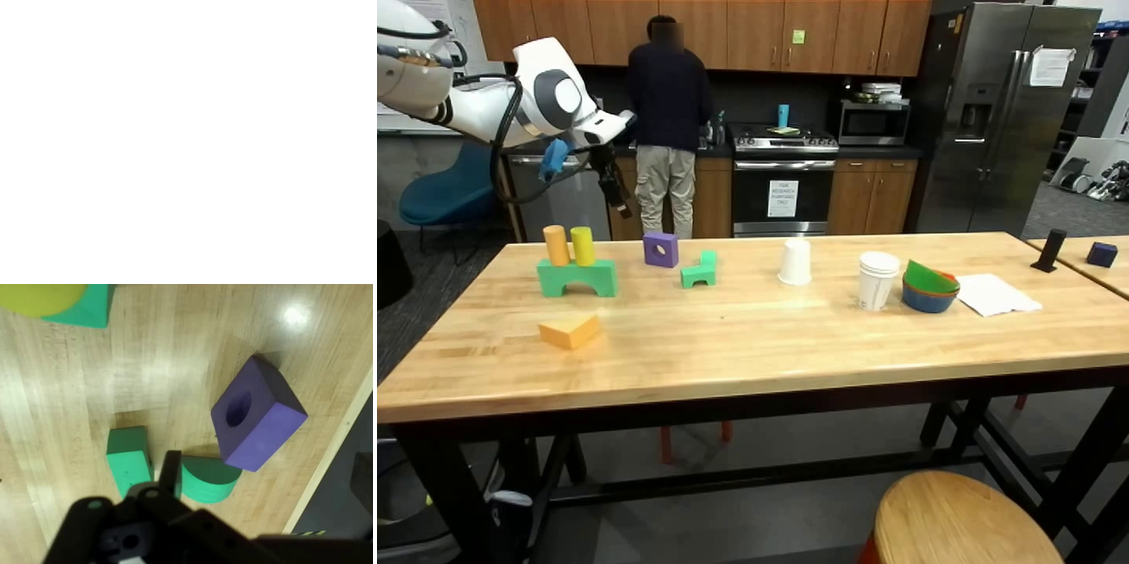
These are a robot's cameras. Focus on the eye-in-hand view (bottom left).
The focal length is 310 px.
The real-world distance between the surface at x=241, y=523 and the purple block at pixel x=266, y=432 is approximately 0.276 m.
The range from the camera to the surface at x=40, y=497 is 0.396 m.
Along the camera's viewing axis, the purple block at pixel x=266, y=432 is 0.259 m out.
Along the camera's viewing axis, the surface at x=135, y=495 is 0.120 m out.
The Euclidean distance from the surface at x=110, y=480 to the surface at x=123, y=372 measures 0.153 m.
